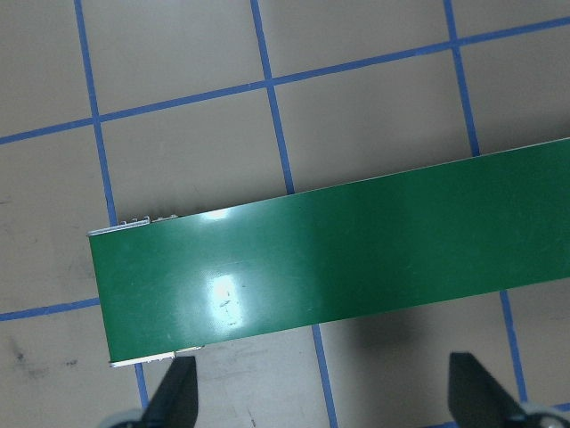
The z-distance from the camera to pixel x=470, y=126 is 52.7 centimetres.
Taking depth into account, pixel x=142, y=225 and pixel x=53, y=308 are 20.4 centimetres apart.
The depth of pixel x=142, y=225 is 47.6 centimetres.
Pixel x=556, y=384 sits 51.3 centimetres from the camera.
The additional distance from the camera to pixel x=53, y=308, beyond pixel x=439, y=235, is 9.9 centimetres.
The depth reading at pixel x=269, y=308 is 46.6 centimetres.
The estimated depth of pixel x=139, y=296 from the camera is 47.6 centimetres.
